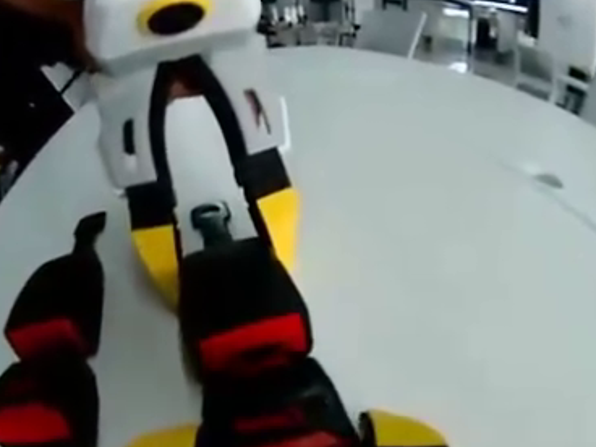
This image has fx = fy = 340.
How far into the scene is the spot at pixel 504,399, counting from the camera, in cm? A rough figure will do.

12 centimeters

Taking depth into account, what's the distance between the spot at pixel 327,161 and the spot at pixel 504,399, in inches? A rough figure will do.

10 inches

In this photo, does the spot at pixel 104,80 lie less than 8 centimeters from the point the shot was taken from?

no

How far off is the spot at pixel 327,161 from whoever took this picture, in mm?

325 millimeters

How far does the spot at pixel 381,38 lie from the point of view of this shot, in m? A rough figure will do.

1.39 meters

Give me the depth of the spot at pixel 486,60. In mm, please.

4562 millimeters

